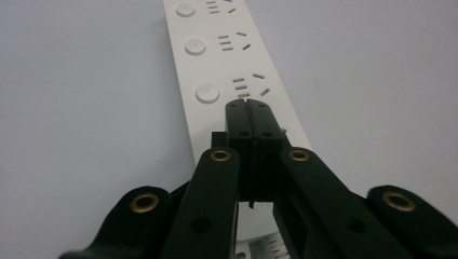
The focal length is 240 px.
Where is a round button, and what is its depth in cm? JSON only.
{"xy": [207, 93], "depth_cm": 15.3}
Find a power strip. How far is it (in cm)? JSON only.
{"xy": [226, 71], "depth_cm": 16.4}
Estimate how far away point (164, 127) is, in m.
0.172
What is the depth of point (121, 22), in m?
0.224
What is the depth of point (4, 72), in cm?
19.0
